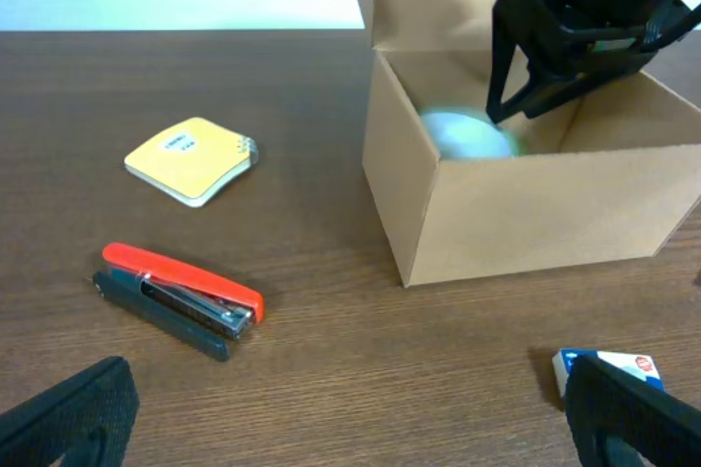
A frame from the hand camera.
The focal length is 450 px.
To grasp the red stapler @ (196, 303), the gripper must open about 37 mm.
